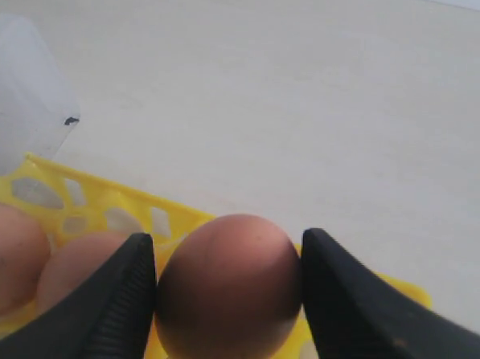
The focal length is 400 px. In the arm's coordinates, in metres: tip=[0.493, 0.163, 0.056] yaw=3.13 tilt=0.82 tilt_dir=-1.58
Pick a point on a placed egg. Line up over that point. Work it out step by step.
Placed egg: pixel (228, 294)
Going straight down, the gripper lands at: (226, 262)
Error right in the image ~ 0.000 m
Error up in the image ~ -0.011 m
Image right, in the arm's axes = (cos(yaw), sin(yaw)) = (cos(3.13), sin(3.13)) = (-1.000, 0.012)
Image up, in the arm's axes = (-sin(yaw), cos(yaw)) = (-0.012, -1.000)
Move = error right * image right + error up * image up = 0.000 * (-1.000, 0.012) + (-0.011) * (-0.012, -1.000) = (0.000, 0.011) m
New position = tip + move = (0.493, 0.163) + (0.000, 0.011) = (0.493, 0.174) m
Distance to move = sqrt(0.000**2 + 0.011**2) = 0.011 m
Lined up already (within 0.02 m)? 0.011 < 0.02, so yes
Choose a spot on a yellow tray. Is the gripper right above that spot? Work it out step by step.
Yellow tray: pixel (82, 198)
Going straight down, the gripper lands at: (226, 262)
Error right in the image ~ -0.068 m
Error up in the image ~ 0.042 m
Image right, in the arm's axes = (cos(yaw), sin(yaw)) = (cos(3.13), sin(3.13)) = (-1.000, 0.012)
Image up, in the arm's axes = (-sin(yaw), cos(yaw)) = (-0.012, -1.000)
Move = error right * image right + error up * image up = -0.068 * (-1.000, 0.012) + 0.042 * (-0.012, -1.000) = (0.067, -0.043) m
New position = tip + move = (0.493, 0.163) + (0.067, -0.043) = (0.560, 0.120) m
Distance to move = sqrt(0.067**2 + (-0.043)**2) = 0.080 m
Lined up (within 0.02 m)? 0.080 >= 0.02, so no
